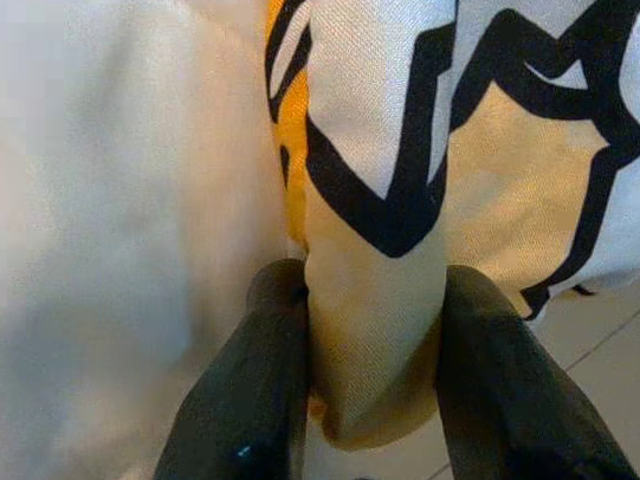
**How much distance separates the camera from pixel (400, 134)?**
Looks like 6.4 cm.

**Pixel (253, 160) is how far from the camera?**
It's about 9.4 cm away.

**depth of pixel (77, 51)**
Maybe 8.5 cm.

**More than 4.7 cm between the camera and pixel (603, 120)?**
yes

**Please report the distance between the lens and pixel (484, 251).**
Roughly 9.8 cm from the viewpoint.

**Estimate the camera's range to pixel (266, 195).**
9.5 cm or so.

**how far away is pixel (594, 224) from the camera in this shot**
It's about 10.5 cm away.

